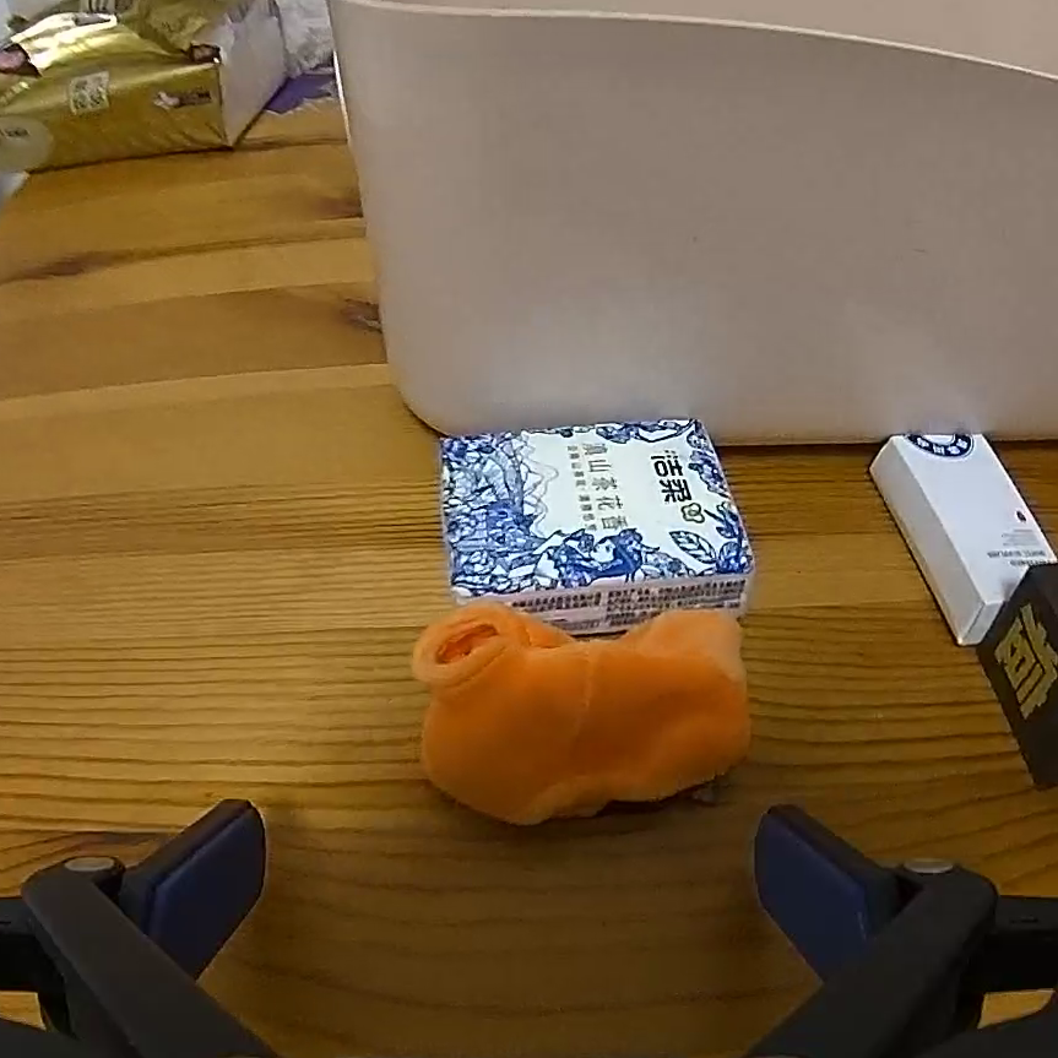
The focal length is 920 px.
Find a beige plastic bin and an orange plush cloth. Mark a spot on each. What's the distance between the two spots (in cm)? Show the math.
Beige plastic bin: at (745, 169), depth ≈ 15.9 cm
Orange plush cloth: at (542, 723), depth ≈ 15.9 cm
Offset in the image plane ≈ 11.2 cm
Depth offset = 15.9 - 15.9 = 0.0 cm
Distance = √(offset in the image plane² + depth offset²) = √(11.2² + 0.0²) = 11.2 cm
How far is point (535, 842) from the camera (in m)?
0.168
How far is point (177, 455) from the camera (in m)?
0.236
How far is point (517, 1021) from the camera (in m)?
0.146
